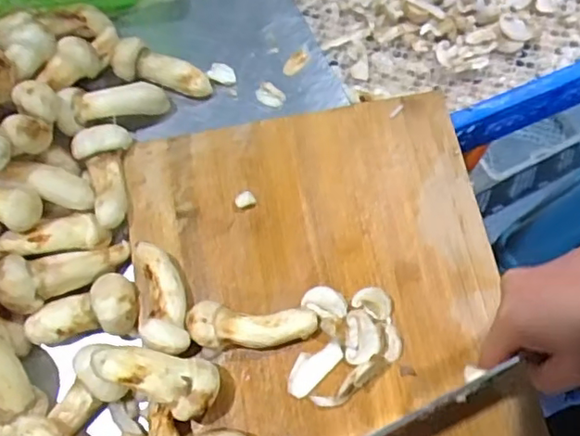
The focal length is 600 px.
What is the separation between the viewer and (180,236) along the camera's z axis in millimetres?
479

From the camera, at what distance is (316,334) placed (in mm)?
450

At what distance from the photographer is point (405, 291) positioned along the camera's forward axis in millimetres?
460

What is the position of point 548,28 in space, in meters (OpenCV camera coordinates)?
(0.303, -0.223, 0.707)

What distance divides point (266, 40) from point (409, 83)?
0.705 feet

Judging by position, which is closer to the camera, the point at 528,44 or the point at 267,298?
the point at 267,298

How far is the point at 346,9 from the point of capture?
2.415ft

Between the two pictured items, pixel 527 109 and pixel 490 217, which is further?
pixel 490 217

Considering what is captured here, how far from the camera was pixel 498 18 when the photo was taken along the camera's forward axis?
706 millimetres

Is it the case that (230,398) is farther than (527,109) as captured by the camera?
No

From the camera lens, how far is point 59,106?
1.622 feet

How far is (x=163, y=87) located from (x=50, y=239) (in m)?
0.169

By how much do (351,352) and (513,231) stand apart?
0.736 metres

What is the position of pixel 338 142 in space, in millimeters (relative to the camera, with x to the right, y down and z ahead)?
(41, -63, 505)

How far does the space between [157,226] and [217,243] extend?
0.050 m

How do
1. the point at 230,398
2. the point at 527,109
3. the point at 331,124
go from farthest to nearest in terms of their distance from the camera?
1. the point at 527,109
2. the point at 331,124
3. the point at 230,398

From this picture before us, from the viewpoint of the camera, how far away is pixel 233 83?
0.545 meters

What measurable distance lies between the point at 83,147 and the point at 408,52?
40.6cm

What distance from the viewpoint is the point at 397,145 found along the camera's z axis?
0.503 m

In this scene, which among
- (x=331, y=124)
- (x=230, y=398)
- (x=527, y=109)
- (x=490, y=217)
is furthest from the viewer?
(x=490, y=217)

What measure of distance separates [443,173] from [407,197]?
1.51 inches

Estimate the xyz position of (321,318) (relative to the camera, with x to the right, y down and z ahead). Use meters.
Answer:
(0.023, 0.075, 0.448)

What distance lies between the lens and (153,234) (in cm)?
47.9
